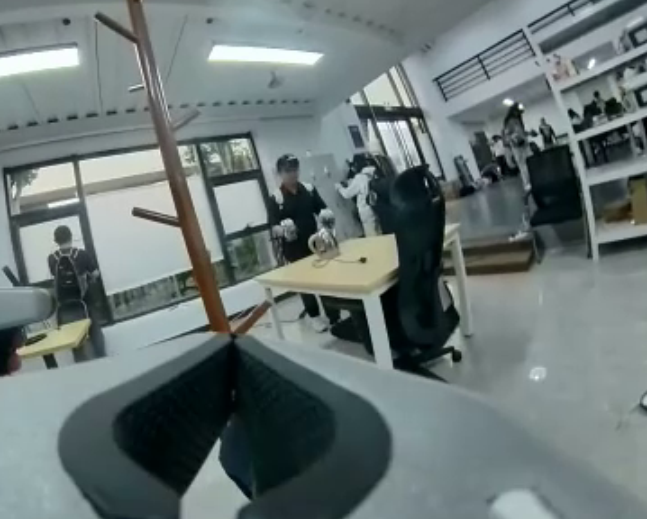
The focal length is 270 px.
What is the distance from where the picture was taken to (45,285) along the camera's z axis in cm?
210.8

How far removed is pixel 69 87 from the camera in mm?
1442

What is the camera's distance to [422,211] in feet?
3.815

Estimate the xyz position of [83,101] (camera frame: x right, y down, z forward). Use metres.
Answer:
(-2.376, -1.565, 1.741)

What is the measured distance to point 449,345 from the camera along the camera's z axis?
1848 mm

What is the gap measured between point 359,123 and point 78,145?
183.65 inches

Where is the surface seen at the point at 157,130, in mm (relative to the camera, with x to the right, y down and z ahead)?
(-273, -215, 365)

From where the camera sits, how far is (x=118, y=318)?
2.679 meters

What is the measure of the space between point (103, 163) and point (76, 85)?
1.173 metres

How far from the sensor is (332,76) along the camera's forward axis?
3420 millimetres

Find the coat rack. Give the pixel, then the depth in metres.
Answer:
(177, 188), 0.383 metres

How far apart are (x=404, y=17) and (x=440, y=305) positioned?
3.122m

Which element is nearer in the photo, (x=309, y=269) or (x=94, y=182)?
(x=309, y=269)

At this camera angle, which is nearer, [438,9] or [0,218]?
[0,218]

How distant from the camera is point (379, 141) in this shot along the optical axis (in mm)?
5019

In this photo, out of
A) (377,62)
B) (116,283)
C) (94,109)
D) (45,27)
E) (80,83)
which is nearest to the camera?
(45,27)

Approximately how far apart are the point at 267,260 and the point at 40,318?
392.7cm

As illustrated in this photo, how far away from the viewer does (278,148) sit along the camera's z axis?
3915 mm
